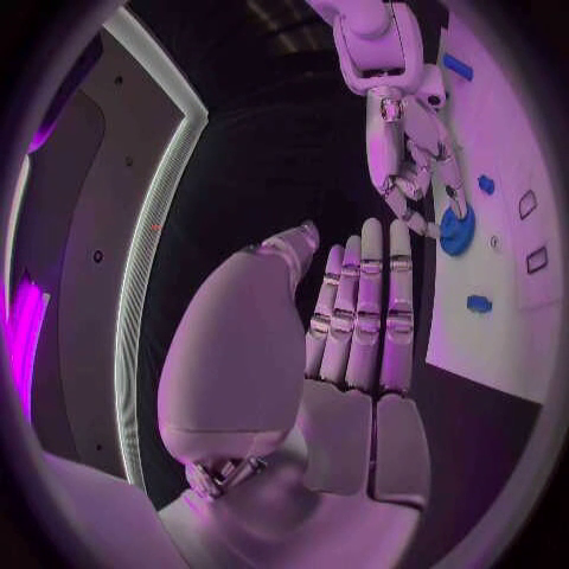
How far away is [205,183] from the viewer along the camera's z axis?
104.0 cm

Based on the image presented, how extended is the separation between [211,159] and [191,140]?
0.773 metres

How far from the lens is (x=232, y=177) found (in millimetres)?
905

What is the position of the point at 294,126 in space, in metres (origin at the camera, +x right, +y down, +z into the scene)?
(0.047, -0.756, 0.792)

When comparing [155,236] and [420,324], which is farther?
[155,236]

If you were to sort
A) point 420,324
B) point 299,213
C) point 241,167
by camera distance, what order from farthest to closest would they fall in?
1. point 241,167
2. point 299,213
3. point 420,324

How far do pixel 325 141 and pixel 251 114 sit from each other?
0.808 metres

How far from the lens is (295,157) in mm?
730

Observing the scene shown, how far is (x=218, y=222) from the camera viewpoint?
858mm

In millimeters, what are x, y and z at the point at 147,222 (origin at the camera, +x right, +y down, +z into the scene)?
(-1327, -471, 1157)

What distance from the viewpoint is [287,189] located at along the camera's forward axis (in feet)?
2.309

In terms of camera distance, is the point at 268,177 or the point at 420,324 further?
the point at 268,177

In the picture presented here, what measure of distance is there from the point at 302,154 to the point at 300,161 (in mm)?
42

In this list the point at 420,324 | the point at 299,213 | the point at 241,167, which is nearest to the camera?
the point at 420,324

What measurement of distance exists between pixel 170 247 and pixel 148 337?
0.598 m

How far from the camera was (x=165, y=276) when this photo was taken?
1.003 m

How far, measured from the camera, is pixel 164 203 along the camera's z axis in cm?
124.6

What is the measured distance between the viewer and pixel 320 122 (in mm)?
719

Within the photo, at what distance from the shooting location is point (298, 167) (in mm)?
706

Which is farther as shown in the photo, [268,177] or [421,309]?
[268,177]

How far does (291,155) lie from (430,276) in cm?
77.6

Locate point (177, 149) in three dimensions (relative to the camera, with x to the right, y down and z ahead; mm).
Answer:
(-1216, -1192, 1310)

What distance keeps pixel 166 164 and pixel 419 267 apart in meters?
2.083
